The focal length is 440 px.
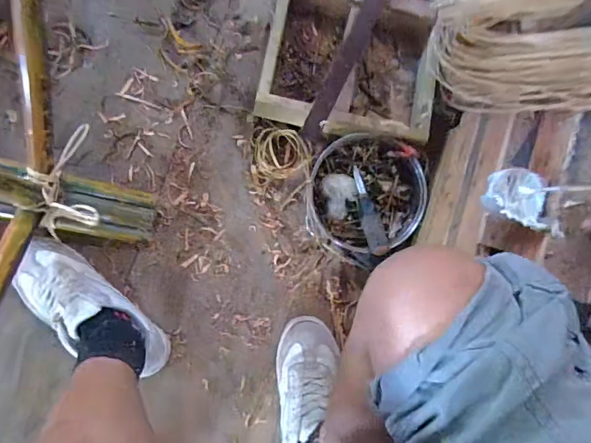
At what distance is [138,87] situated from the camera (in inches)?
26.48

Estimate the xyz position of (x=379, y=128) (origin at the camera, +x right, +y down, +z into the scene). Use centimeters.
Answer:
(12.0, -13.2, 63.1)

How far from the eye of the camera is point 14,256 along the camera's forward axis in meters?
0.50

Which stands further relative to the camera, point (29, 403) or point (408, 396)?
point (29, 403)

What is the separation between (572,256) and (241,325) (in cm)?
44.3

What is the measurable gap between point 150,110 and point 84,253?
23.8 cm

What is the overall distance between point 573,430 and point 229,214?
1.646 feet

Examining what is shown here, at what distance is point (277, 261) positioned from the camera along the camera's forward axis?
0.67 metres

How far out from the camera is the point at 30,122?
0.50 m

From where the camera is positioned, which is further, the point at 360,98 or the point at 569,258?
the point at 360,98

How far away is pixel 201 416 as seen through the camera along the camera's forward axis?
0.65m

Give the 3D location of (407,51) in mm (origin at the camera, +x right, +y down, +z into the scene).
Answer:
(178, -270, 712)

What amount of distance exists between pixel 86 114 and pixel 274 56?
290 millimetres

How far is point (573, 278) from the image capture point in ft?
1.37

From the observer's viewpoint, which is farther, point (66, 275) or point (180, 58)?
point (180, 58)

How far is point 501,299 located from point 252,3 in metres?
0.60

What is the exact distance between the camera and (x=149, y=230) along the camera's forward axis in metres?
0.65

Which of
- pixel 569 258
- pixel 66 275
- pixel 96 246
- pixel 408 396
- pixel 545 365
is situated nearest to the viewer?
pixel 545 365

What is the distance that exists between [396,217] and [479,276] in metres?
0.37

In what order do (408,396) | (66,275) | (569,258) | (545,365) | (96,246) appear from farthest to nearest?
(96,246), (66,275), (569,258), (408,396), (545,365)

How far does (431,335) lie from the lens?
311mm

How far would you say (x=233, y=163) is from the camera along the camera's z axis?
685mm

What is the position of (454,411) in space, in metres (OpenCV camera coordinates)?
(0.110, 0.132, 0.302)
